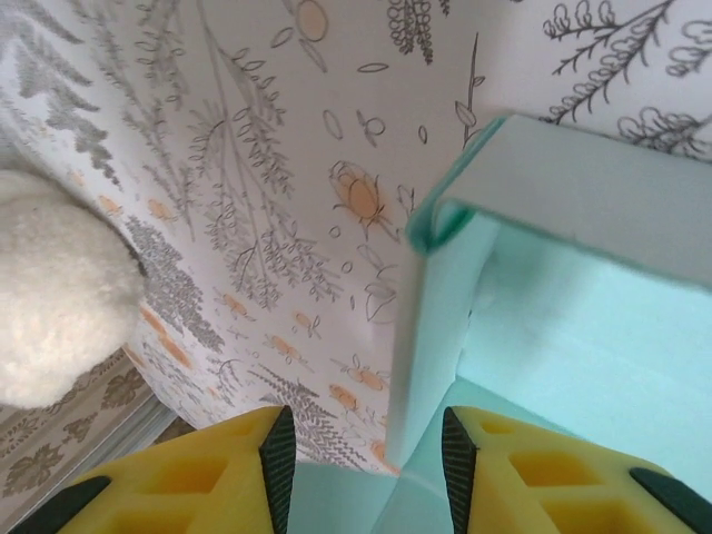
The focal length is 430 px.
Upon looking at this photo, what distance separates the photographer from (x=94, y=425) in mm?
612

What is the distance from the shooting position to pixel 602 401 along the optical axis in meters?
0.13

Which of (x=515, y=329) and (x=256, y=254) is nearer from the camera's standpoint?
(x=515, y=329)

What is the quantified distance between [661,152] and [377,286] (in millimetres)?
94

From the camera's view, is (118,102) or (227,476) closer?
(227,476)

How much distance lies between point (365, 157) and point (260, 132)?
3.9cm

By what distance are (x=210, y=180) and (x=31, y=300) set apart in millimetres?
138

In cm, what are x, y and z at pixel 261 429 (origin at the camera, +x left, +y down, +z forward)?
(1.8, 3.0, 7.9)

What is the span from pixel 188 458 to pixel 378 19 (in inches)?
3.68

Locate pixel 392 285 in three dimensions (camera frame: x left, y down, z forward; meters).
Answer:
(-0.011, 0.006, 0.149)

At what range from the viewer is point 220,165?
0.528ft

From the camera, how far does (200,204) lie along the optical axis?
0.617 ft

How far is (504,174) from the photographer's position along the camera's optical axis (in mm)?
67

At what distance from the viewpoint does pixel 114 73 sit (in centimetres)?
16.3

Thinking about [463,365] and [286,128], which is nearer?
[286,128]

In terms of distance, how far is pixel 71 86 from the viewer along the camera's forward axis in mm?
187

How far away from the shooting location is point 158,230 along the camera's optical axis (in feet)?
0.77
